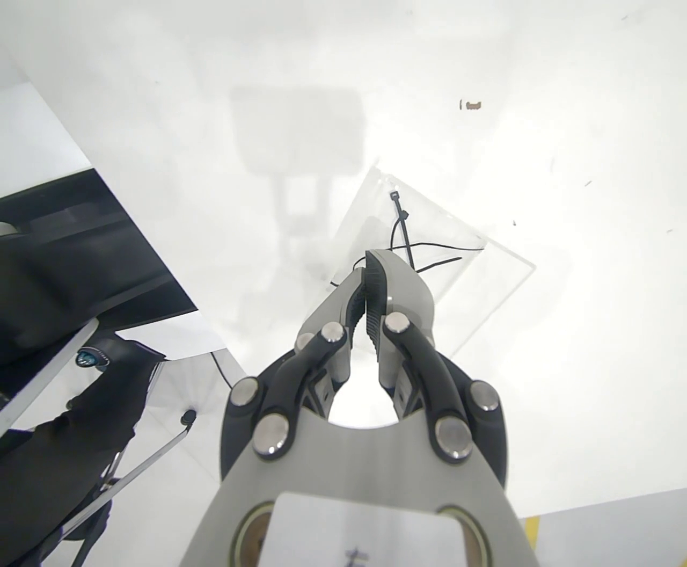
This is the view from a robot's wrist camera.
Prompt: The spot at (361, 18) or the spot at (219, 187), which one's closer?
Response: The nearer one is the spot at (361, 18).

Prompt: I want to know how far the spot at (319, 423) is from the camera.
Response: Close to 6 cm.

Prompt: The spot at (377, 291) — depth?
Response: 11 cm.

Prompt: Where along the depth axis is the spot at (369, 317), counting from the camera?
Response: Close to 12 cm.

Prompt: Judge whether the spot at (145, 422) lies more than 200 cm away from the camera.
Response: No

